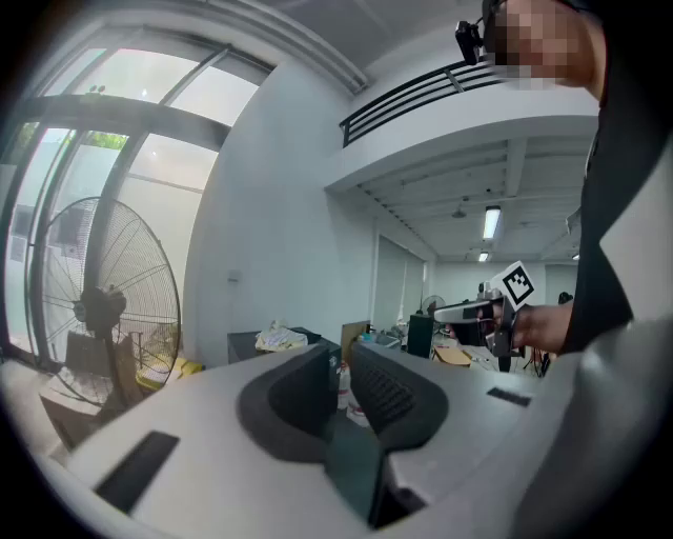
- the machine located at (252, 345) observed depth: 2.6 feet
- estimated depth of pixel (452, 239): 11.9 feet
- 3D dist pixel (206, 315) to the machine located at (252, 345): 1.8 feet
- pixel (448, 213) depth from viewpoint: 8.0 feet
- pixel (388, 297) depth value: 10.9 feet
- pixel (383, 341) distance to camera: 6.9 feet
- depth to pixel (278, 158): 4.5 feet
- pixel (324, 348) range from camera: 0.3 feet
